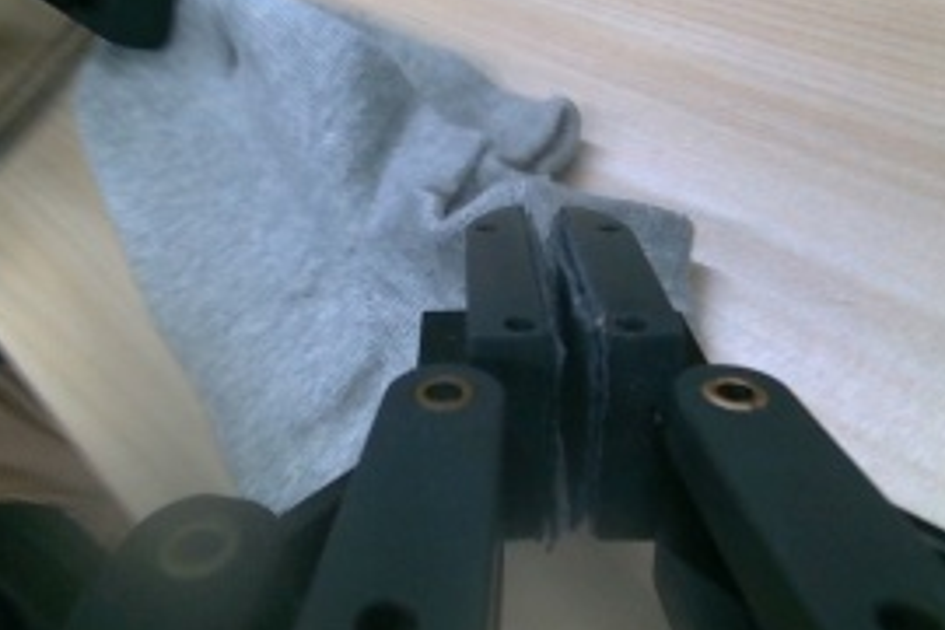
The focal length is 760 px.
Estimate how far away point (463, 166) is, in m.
0.148
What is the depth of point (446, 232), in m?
0.129
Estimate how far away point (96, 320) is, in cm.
18.3
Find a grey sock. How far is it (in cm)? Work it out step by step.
Pixel: (295, 239)
Opposite edges: (137, 280), (508, 91)
Span in pixels = sqrt((508 - 137)**2 + (280 - 91)**2) = 416 px
Physical span ~ 9.4 cm
Distance from the camera = focal length * physical span / span in pixels = 760 * 9.4 / 416 = 17.2 cm
